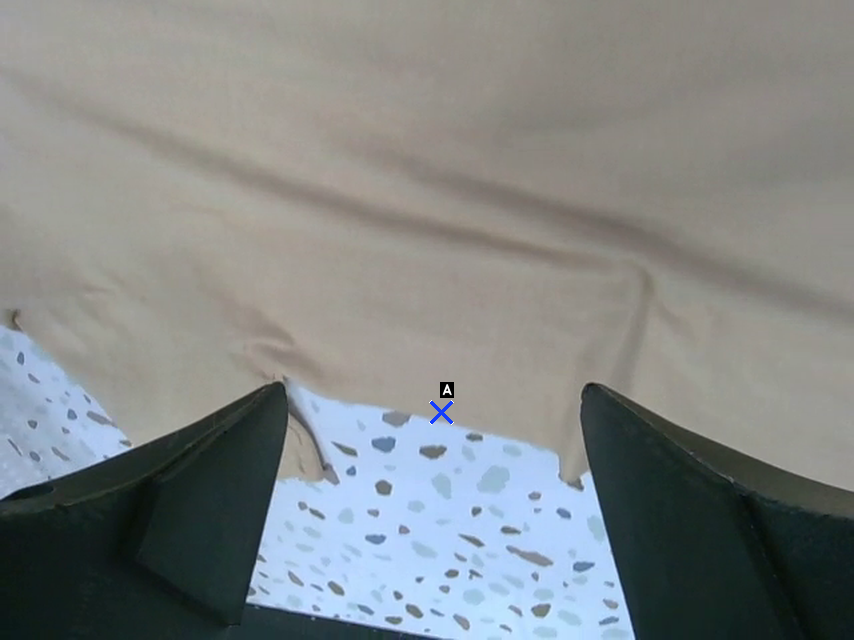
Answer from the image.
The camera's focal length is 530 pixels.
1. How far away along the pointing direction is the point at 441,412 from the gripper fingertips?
Roughly 7.3 cm.
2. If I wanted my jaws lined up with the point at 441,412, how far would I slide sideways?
From here, 0.3 cm right.
